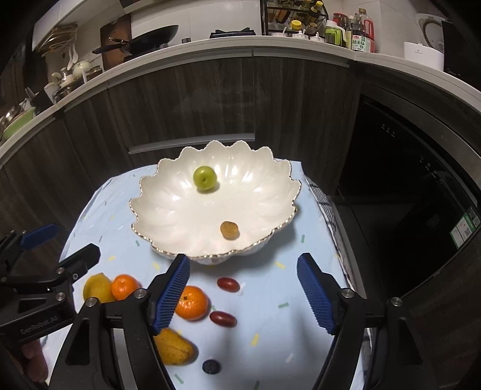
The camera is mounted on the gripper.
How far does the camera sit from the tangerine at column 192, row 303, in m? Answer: Its depth is about 0.19m.
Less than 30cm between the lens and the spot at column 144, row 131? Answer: no
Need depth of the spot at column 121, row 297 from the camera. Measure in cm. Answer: 20cm from the camera.
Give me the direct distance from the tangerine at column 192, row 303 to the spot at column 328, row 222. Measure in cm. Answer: Somewhere around 25cm.
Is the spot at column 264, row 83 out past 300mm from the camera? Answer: yes
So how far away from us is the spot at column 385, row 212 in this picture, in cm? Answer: Roughly 46cm.
